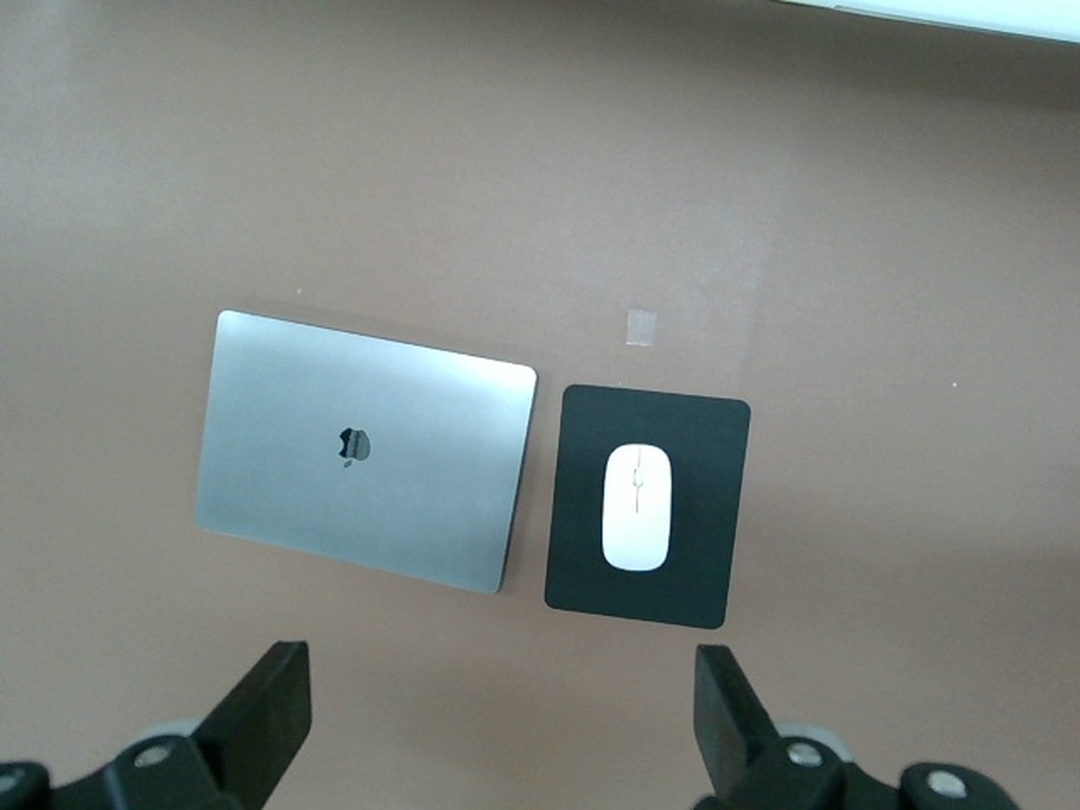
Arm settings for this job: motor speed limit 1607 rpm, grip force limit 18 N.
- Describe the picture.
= A closed silver laptop with an Apple logo lies beside a white mouse on a dark pad, on a plain brownish surface with two black gripper fingers at the bottom.
- Measured side to side, is the mouse at (637, 508) larger than 11 cm? Answer yes or no.
= no
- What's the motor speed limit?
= 1607 rpm
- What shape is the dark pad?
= A rectangle with rounded corners
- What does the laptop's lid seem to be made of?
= It seems to be made of metal.
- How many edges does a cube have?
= A cube has 12 edges.
